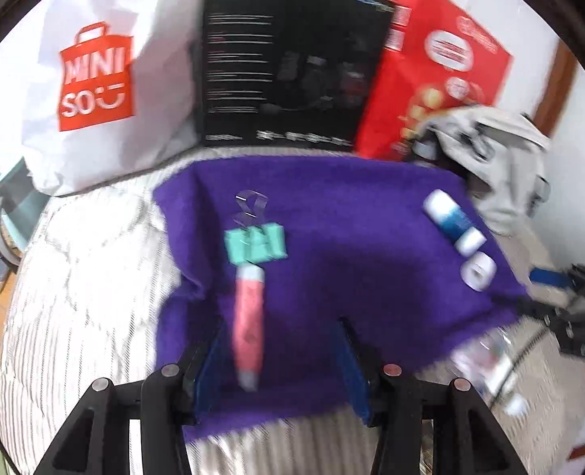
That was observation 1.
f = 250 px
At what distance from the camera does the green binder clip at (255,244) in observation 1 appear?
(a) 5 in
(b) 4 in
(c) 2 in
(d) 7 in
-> d
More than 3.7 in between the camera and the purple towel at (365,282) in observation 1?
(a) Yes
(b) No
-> a
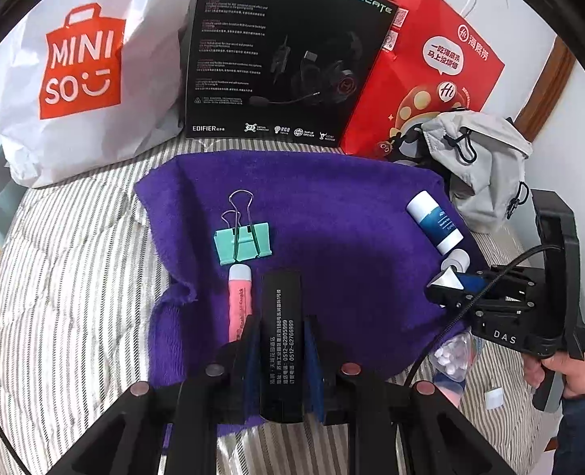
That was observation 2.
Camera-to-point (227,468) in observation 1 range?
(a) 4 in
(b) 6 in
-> a
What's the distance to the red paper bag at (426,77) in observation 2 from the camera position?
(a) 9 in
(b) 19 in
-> a
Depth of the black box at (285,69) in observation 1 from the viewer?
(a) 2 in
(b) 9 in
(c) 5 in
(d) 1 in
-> b
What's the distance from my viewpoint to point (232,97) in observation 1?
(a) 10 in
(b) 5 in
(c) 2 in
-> a
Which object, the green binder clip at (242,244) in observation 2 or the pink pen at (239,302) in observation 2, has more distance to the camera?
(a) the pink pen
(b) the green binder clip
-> b
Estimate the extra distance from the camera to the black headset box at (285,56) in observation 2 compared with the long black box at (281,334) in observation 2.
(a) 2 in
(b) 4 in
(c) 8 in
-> b
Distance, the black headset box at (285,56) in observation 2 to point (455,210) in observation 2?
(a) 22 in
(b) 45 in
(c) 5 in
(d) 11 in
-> d
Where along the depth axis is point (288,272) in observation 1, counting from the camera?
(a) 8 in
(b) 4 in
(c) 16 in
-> a
